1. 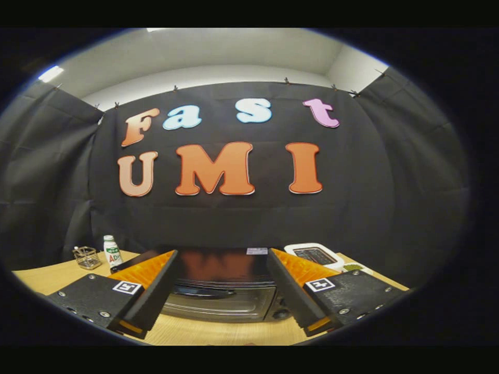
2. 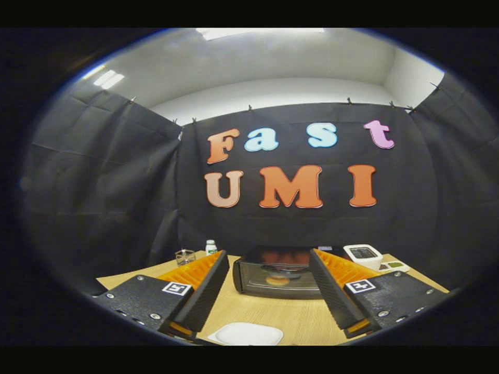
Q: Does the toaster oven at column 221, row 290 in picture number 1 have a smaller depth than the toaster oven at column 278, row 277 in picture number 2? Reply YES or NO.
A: YES.
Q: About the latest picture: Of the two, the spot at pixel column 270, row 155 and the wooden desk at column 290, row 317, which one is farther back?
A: spot at pixel column 270, row 155
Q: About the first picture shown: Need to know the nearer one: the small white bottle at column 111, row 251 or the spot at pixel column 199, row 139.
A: small white bottle at column 111, row 251
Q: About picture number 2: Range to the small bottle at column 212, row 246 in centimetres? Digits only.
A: 71.7
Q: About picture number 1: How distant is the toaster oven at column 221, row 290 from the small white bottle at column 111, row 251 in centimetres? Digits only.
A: 48.3
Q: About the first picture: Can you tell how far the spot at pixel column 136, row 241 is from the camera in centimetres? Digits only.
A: 76.8
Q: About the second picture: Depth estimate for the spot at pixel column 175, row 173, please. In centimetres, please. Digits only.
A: 129.5
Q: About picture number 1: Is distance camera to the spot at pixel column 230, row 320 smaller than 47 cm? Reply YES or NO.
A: YES.
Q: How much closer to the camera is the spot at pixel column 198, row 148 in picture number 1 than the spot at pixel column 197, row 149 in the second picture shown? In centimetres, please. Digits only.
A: 50.3
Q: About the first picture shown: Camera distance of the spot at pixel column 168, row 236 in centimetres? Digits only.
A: 74.9
